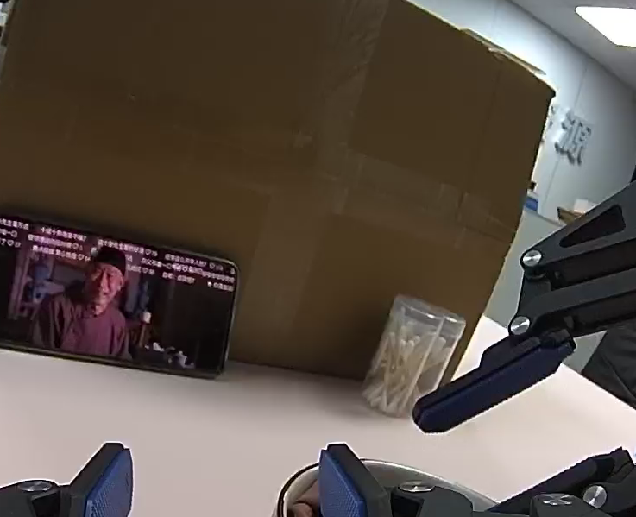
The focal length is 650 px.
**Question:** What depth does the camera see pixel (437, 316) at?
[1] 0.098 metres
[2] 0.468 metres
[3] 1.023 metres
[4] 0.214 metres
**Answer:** 2

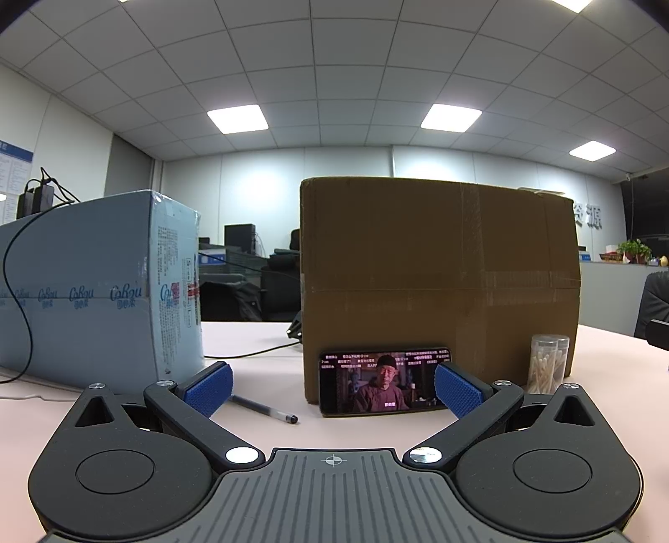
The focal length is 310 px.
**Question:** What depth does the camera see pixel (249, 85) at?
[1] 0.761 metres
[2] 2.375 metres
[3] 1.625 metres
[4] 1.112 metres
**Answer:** 2

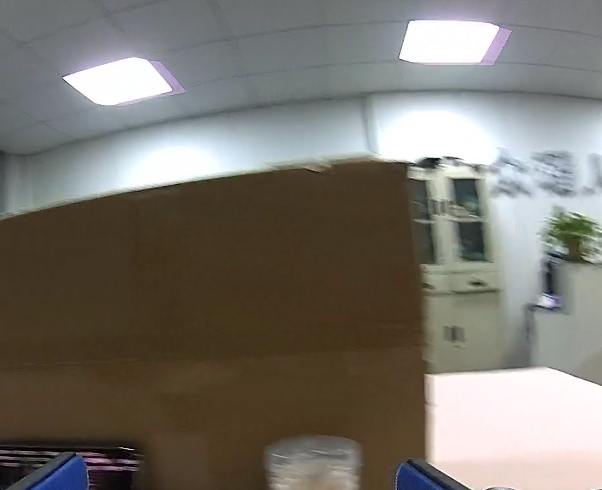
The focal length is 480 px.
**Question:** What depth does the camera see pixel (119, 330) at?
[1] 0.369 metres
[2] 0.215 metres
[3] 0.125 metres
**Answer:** 1

